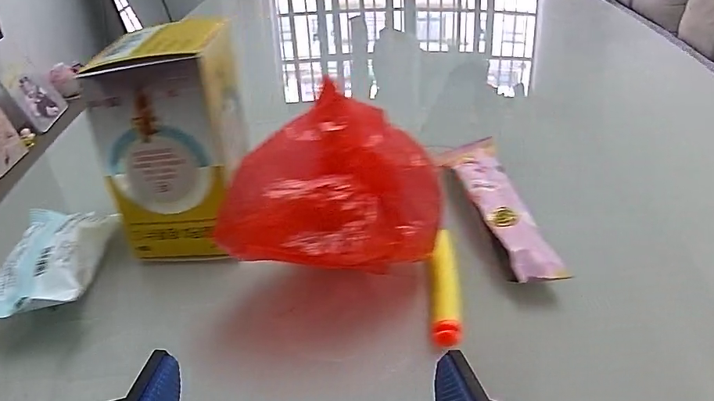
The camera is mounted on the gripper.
Which is closer: the pink snack wrapper, the bag at pixel column 341, row 187? Answer in a sentence. The pink snack wrapper and the bag at pixel column 341, row 187 differ in depth, and the closer of them is the bag.
For my lab report, what is the width of the bag at pixel column 341, row 187, in cm? Answer in a sentence. The real width of the bag at pixel column 341, row 187 is roughly 9 centimetres.
Estimate the camera's range to the box. [cm] Answer in a sentence. The picture puts the box at a depth of 20 centimetres.
